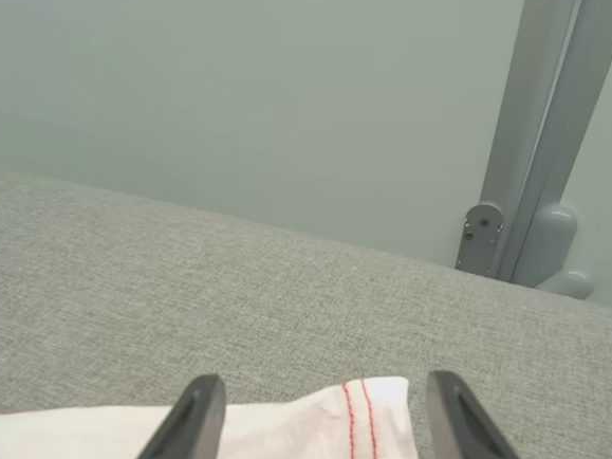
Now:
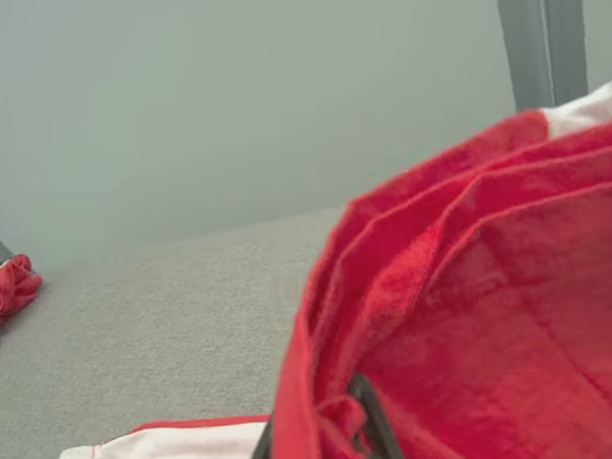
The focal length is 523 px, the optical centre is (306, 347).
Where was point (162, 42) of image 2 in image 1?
out of view
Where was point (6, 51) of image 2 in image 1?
out of view
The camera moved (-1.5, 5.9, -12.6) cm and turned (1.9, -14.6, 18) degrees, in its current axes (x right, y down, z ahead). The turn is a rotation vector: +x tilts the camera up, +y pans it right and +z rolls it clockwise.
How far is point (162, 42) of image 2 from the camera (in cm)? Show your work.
In image 1: out of view, so can't triangulate
Depth by eye: about 61.5 cm
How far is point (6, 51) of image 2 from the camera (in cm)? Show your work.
In image 1: out of view, so can't triangulate
Depth by eye: about 68.1 cm
